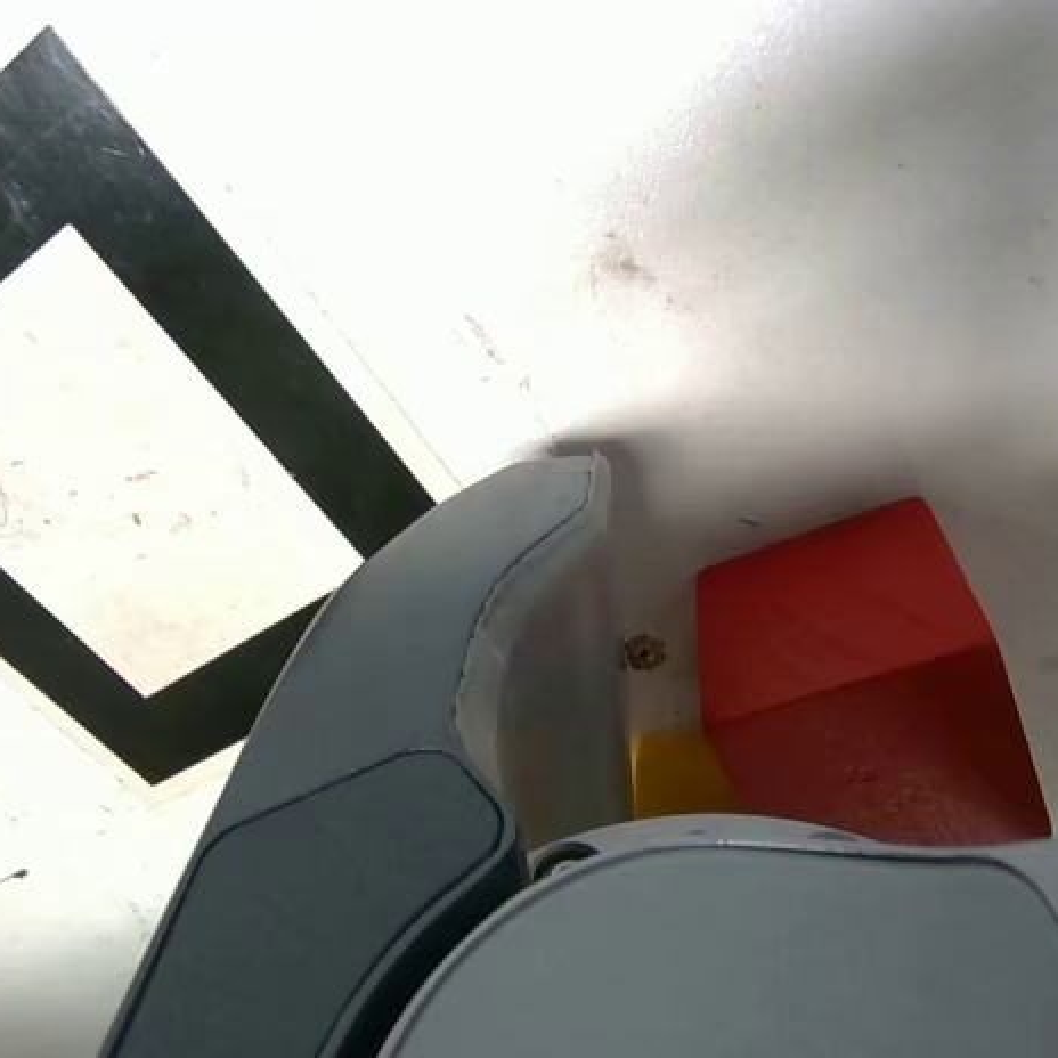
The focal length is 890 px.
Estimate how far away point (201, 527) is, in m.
0.16
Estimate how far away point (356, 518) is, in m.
0.15
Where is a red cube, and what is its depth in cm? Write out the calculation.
Position in the image: (858, 671)
Opposite edges: (718, 753), (1000, 659)
Apparent size = sqrt((1000 - 718)^2 + (753 - 659)^2) = 297 px
Actual size: about 3.8 cm
Distance from the camera = focal length * actual size / apparent size = 890 * 3.8 / 297 = 11.4 cm
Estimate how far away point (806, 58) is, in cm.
11.4
